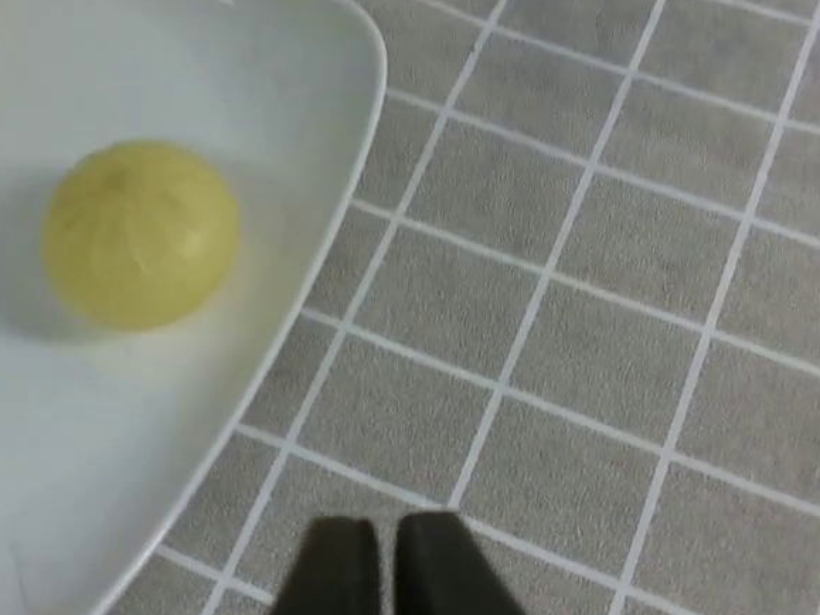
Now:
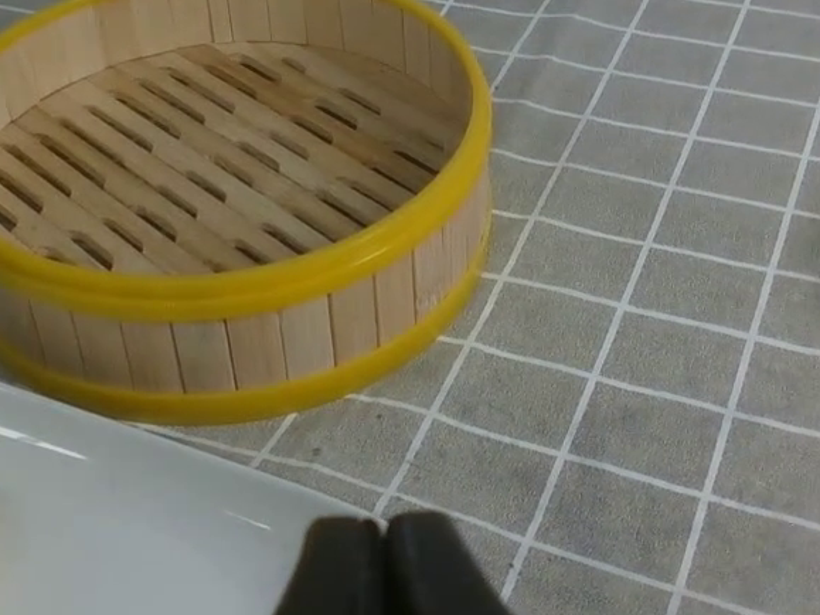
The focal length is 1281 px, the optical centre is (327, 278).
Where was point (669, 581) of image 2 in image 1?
[622, 65]
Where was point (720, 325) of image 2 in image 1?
out of view
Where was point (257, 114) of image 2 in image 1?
out of view
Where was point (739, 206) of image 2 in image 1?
out of view
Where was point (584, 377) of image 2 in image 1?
out of view
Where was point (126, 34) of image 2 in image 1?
out of view
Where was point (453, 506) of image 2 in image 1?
out of view
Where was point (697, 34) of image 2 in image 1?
out of view
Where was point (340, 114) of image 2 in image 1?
out of view
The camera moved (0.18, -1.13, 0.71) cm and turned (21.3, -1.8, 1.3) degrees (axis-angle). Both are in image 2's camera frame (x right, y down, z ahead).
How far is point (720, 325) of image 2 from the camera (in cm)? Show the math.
Match in image 1: out of view, so can't triangulate
Estimated depth ≈ 49.8 cm
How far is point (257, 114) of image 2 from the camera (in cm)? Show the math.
Match in image 1: out of view, so can't triangulate
Estimated depth ≈ 57.2 cm
